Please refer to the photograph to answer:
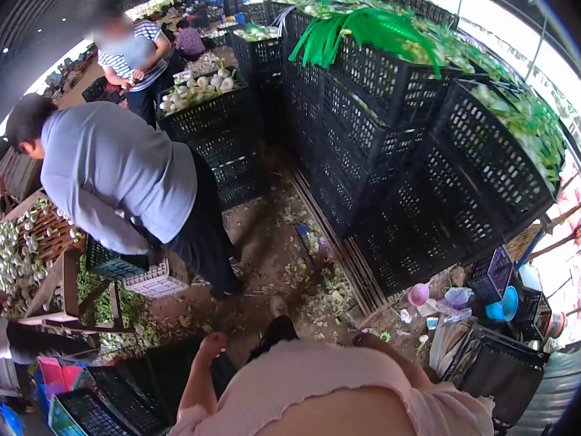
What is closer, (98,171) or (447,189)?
(98,171)

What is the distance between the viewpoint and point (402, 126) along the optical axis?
24.90 inches

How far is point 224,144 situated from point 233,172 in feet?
0.79

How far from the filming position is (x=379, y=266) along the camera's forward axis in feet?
4.28

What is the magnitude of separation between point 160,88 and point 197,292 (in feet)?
4.83

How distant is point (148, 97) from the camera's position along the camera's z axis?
1364 mm

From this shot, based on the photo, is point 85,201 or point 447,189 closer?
point 85,201

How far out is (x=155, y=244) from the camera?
0.75 metres

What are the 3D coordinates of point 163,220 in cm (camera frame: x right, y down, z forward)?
(-35.0, 0.5, 54.9)

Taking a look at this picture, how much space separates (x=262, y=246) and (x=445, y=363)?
1.63 metres

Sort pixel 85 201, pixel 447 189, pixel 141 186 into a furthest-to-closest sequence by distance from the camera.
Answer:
1. pixel 447 189
2. pixel 141 186
3. pixel 85 201

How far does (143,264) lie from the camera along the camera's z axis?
37.98 inches

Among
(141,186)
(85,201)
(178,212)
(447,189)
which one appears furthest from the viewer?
(447,189)

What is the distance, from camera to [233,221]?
167.6cm

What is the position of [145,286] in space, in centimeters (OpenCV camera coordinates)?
(-91.0, 43.0, 115.4)

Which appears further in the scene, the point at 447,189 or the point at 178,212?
the point at 447,189

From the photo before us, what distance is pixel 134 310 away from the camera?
1.34 metres

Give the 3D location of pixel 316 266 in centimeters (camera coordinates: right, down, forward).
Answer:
(17.6, 32.6, 149.5)

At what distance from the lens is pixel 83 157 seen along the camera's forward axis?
332mm

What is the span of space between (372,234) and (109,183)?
4.298ft

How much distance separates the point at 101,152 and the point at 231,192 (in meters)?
1.18

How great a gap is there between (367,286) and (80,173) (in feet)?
4.84

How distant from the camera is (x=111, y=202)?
1.455 feet
